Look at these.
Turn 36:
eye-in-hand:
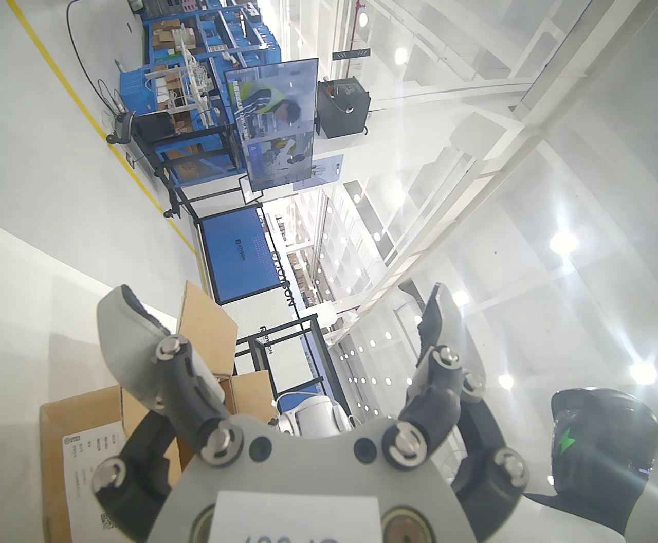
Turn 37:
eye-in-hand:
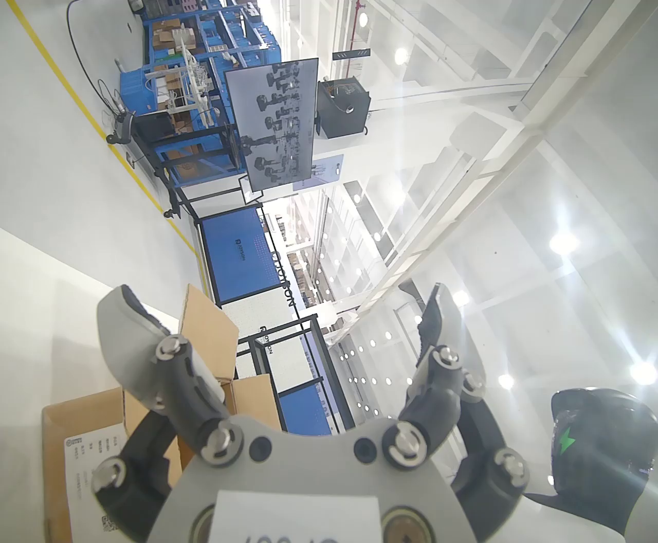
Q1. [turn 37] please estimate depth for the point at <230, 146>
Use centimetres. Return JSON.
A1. {"value_cm": 267}

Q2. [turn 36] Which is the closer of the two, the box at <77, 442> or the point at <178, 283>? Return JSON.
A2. {"value": "box at <77, 442>"}

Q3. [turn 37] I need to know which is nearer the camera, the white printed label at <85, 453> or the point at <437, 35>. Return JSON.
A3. {"value": "white printed label at <85, 453>"}

